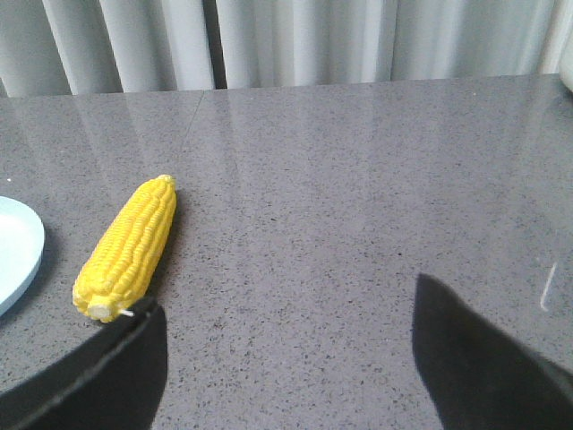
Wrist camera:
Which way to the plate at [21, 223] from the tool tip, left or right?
Left.

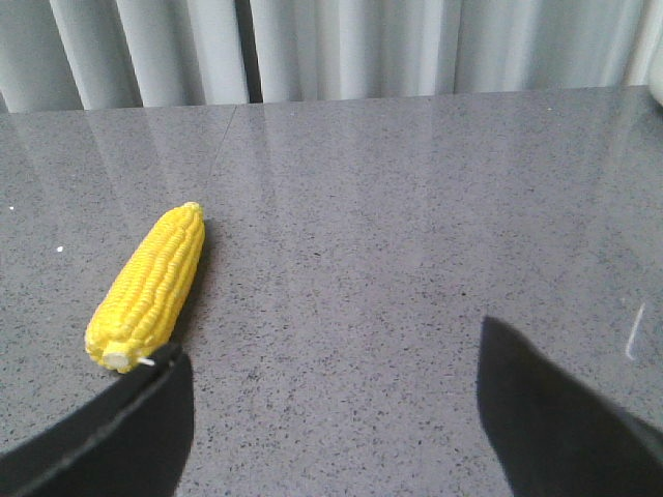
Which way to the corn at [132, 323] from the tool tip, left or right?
Left.

